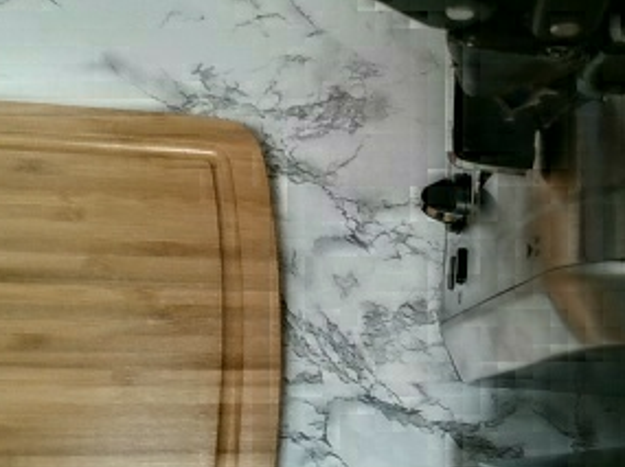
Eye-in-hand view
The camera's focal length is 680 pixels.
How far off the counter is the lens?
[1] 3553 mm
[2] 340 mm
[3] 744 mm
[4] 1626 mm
2
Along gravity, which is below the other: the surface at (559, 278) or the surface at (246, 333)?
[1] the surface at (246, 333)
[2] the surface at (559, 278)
1
